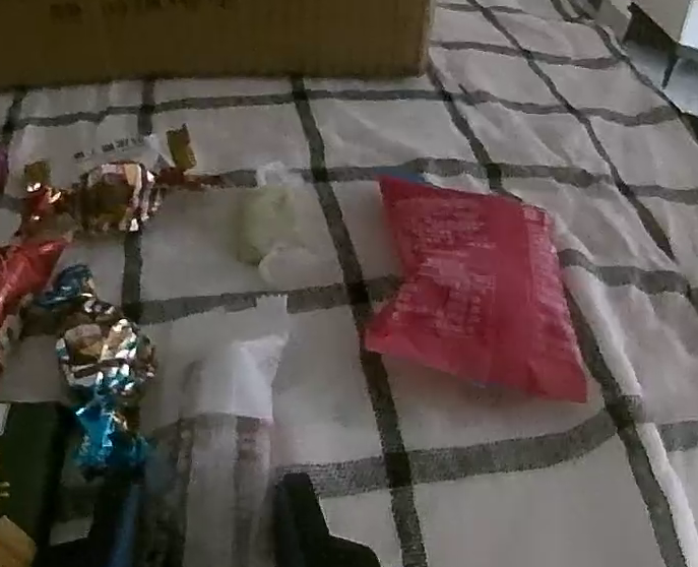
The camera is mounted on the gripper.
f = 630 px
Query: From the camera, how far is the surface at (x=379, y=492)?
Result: 13.2 centimetres.
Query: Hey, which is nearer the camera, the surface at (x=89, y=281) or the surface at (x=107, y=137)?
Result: The surface at (x=89, y=281).
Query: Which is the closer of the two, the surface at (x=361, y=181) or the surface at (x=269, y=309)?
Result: The surface at (x=269, y=309).
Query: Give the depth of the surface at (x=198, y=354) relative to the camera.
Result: 14.6 centimetres.
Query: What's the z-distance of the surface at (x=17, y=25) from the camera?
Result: 21.1 centimetres.
